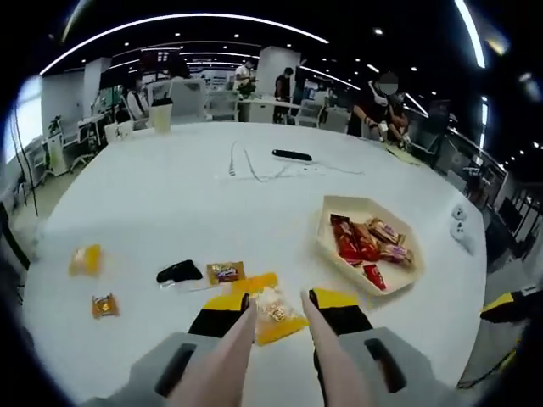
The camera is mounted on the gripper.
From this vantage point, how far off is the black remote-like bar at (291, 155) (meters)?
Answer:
0.502 m
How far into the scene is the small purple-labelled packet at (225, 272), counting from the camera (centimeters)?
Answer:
18.5 cm
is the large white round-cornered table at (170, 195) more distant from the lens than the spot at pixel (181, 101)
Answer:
nope
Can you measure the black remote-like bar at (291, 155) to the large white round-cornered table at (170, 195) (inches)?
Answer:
13.6 in
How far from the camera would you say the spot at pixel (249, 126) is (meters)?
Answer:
0.787 m
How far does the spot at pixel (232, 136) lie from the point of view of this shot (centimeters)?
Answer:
60.9 cm
